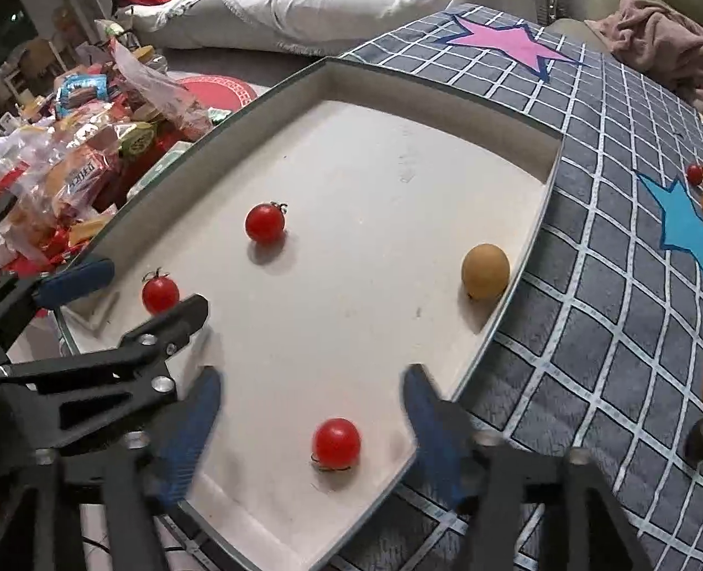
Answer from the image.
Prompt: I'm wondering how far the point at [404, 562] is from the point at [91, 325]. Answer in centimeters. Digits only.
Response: 22.0

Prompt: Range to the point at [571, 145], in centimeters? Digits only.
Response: 22.5

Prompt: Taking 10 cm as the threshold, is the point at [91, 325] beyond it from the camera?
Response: yes

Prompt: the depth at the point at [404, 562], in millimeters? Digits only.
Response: 108

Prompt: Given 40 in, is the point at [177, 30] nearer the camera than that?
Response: no

